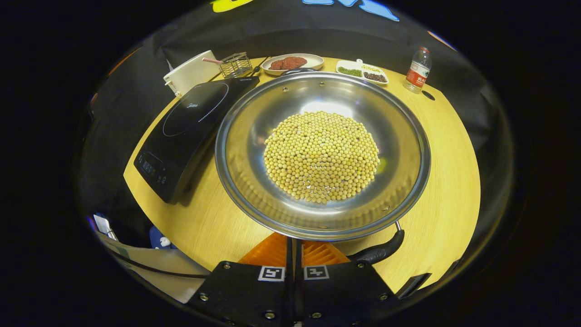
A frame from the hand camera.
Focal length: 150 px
(1) Which is farther away in this picture, pixel <268, 233> or the white toaster near <190, 75>?
Solution: the white toaster near <190, 75>
(2) 10 centimetres: is the induction cooktop near <181, 122> farther than that from the camera?
Solution: yes
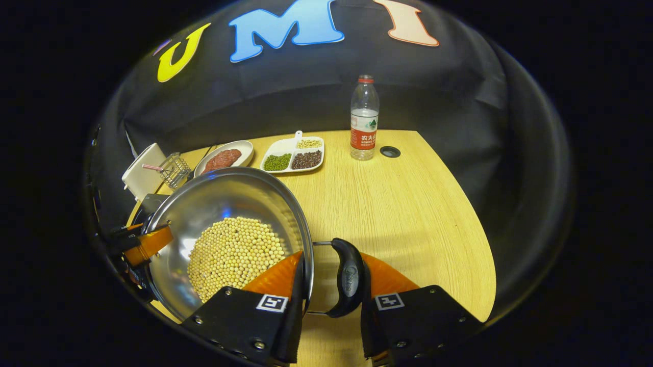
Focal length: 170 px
(3) Which is farther away in this picture, pixel <206, 125> or pixel <362, 106>?
Solution: pixel <206, 125>
(4) 60 centimetres: is pixel <379, 187> farther than that from the camera?
Solution: no
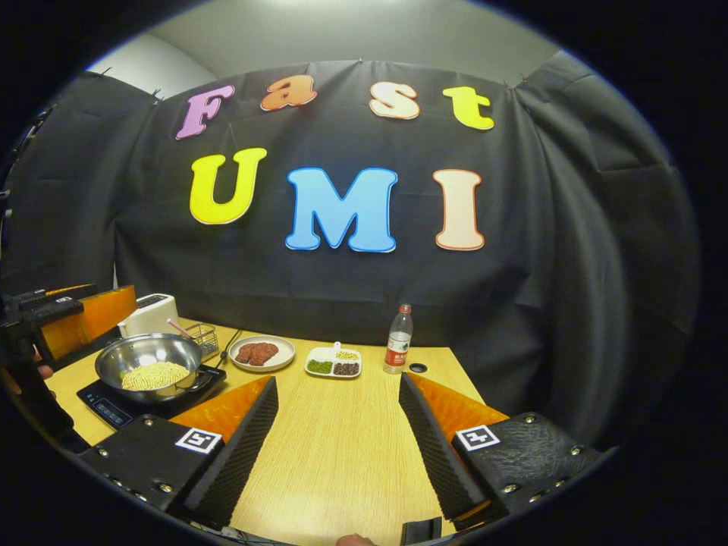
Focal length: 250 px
(5) Which is farther away in this picture, pixel <181, 174> or the white toaster near <149, 313>?
Solution: pixel <181, 174>
(6) 200 centimetres: is pixel <217, 239> farther than that from the camera?
Solution: no
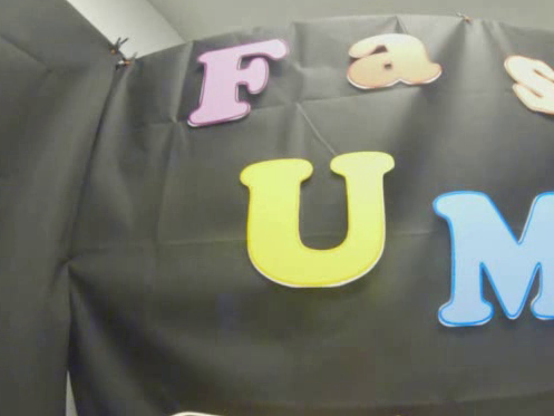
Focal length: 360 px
(7) Which is farther away in this picture, pixel <294, 26> or pixel <93, 226>?
Solution: pixel <294, 26>
(8) 200 centimetres: is pixel <278, 238> farther than that from the camera?
Solution: no
